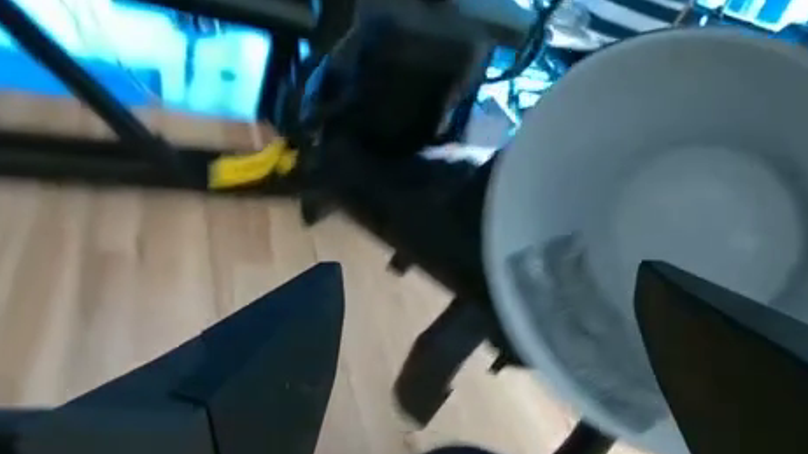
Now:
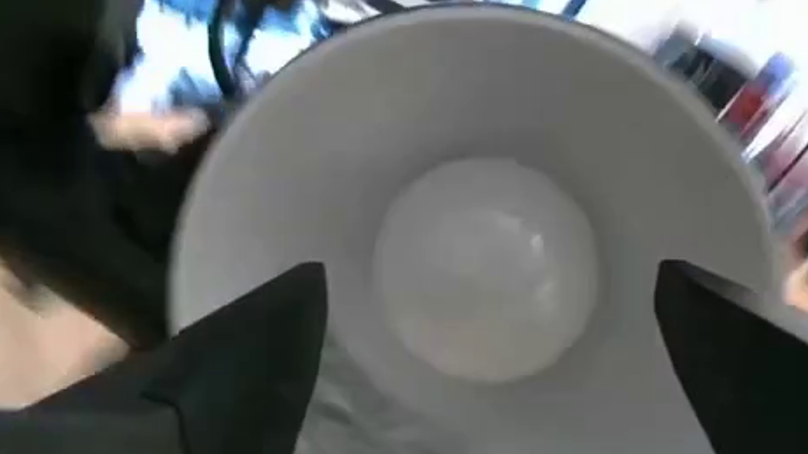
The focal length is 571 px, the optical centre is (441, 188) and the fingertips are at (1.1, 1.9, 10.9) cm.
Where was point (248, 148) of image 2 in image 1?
[527, 147]
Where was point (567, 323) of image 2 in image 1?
[774, 271]
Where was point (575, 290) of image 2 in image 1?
[781, 246]
